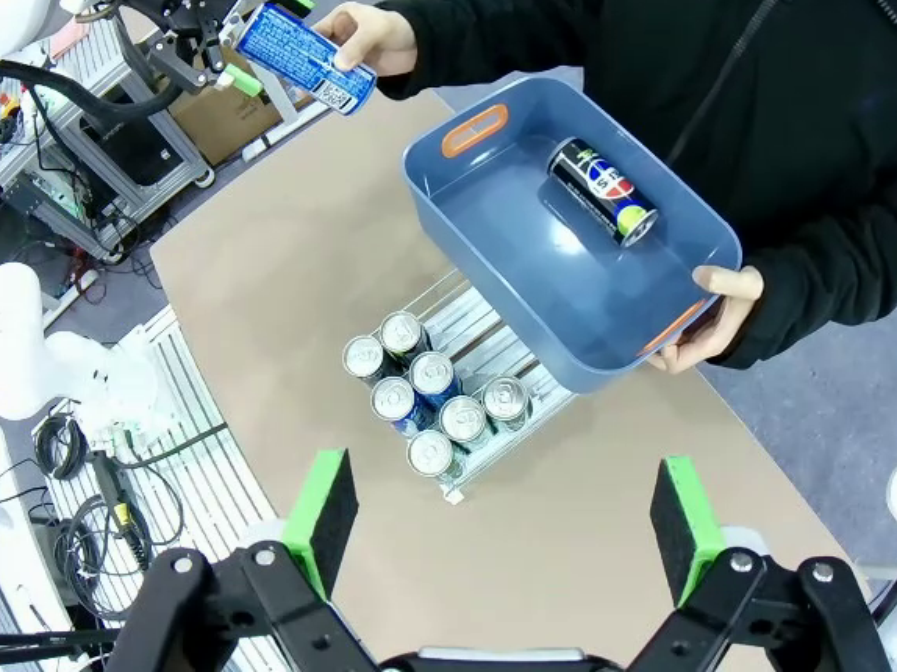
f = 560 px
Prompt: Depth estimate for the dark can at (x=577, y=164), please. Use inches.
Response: about 20.9 in

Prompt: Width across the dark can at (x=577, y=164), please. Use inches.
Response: about 1.9 in

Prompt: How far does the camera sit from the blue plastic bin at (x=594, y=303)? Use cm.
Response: about 53.0 cm

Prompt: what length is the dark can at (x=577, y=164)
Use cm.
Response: about 12.2 cm

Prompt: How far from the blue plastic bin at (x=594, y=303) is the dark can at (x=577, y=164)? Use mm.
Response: about 136 mm

